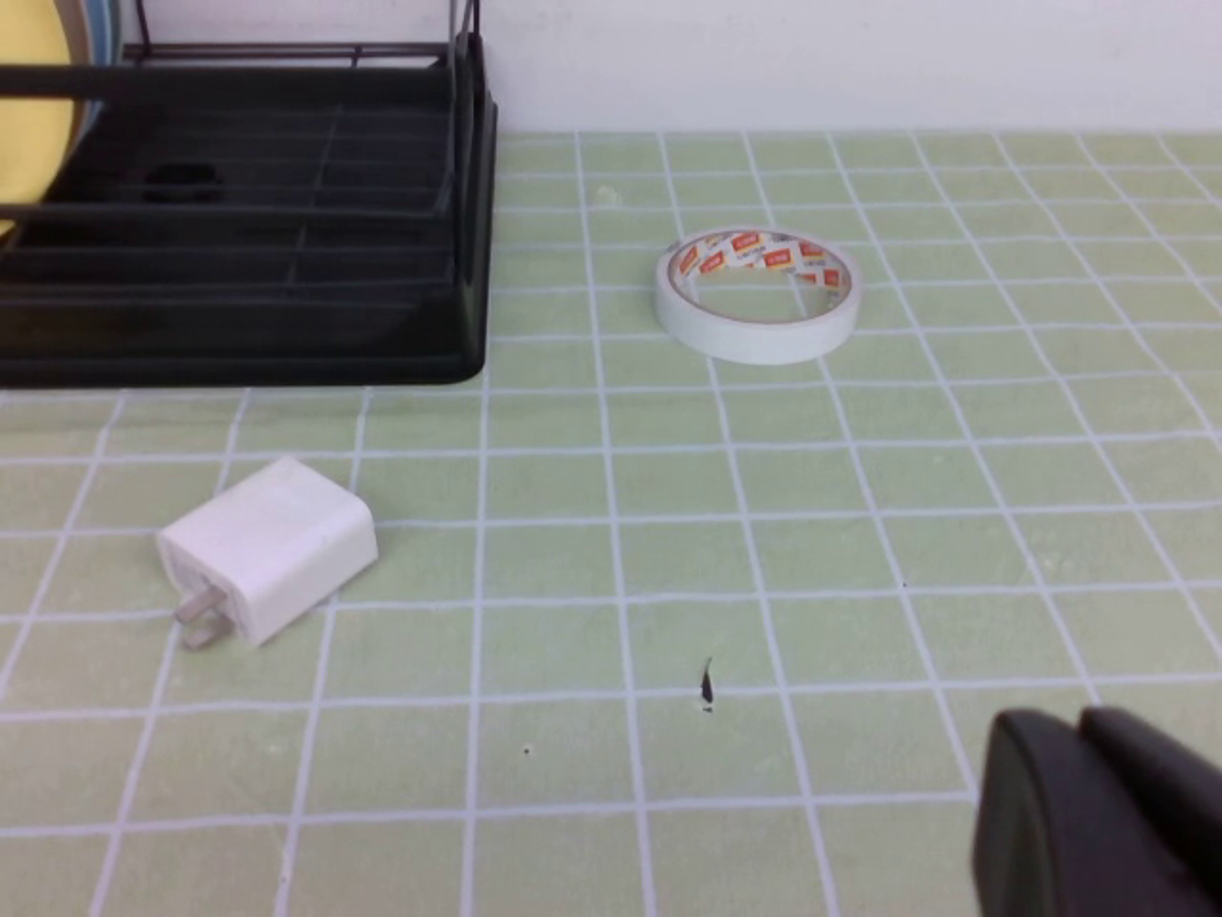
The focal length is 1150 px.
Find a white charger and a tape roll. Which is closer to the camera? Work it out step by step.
White charger: pixel (252, 558), depth ≈ 36.4 cm
Tape roll: pixel (711, 333), depth ≈ 50.0 cm
Compare the depths: 36.4 < 50.0
Closer: white charger
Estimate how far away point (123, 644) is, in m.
0.37
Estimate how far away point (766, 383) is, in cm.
49.1
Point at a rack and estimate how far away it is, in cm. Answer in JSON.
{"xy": [270, 211], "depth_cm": 46.8}
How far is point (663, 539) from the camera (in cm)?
41.8
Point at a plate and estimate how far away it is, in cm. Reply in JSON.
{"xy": [35, 125], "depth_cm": 47.7}
